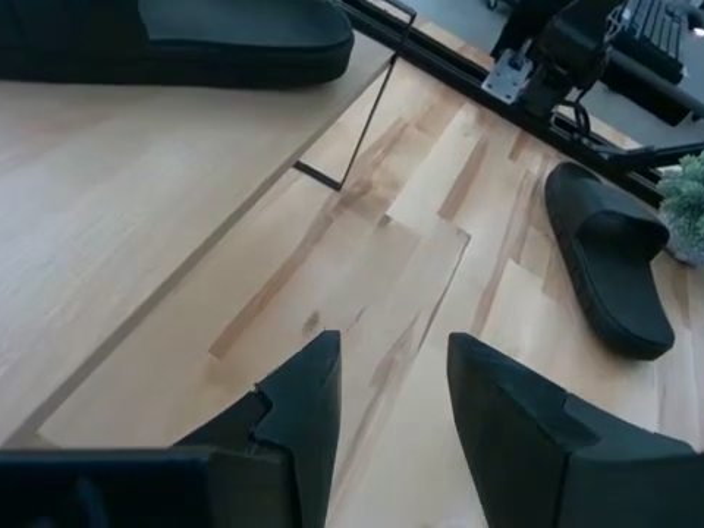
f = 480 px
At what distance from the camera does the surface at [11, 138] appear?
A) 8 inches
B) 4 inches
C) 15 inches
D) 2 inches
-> A
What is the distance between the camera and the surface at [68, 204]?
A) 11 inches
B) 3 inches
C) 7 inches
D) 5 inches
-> C
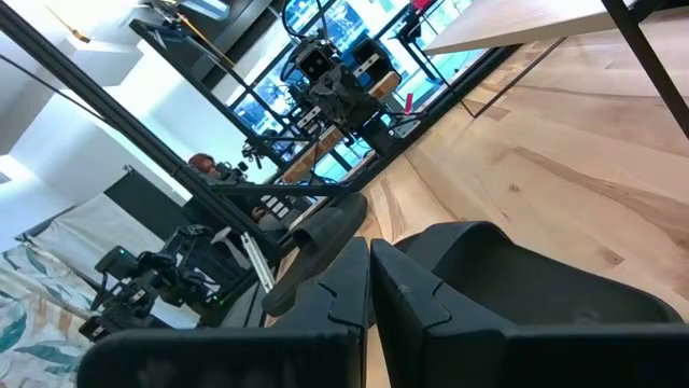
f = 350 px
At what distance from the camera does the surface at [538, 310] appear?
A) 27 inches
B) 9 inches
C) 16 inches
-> B
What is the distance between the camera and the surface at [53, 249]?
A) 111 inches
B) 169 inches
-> A
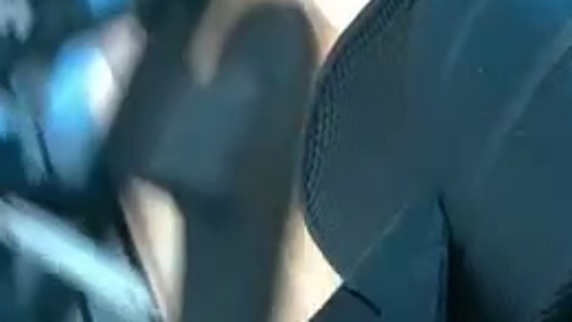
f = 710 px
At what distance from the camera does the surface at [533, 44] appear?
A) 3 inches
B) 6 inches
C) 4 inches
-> C
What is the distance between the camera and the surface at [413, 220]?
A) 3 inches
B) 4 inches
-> B
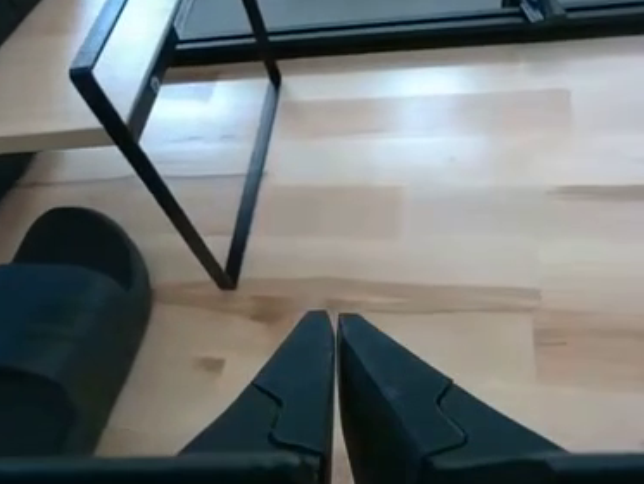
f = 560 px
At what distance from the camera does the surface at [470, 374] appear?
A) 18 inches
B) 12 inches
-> B
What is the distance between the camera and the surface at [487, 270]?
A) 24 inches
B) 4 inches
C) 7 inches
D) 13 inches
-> D
